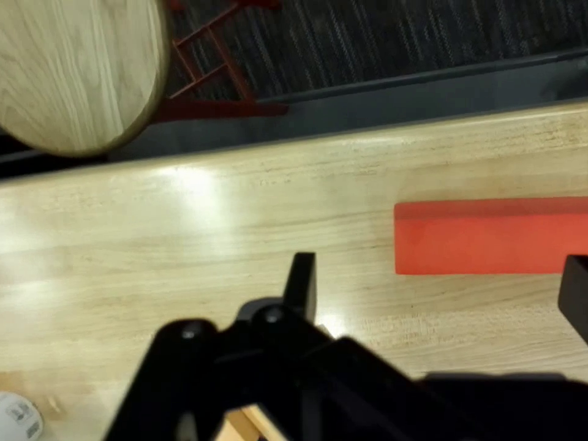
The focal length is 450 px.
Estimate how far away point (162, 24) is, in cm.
62.8
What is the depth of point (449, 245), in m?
0.268
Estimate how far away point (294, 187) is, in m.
0.311
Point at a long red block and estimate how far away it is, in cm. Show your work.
Location: (517, 242)
Endpoints: (530, 198), (530, 273)
Size in pixels = 273 - 198 = 75 px
Real size: about 4.8 cm
Distance = focal length * real size / size in pixels = 450 * 4.8 / 75 = 28.8 cm
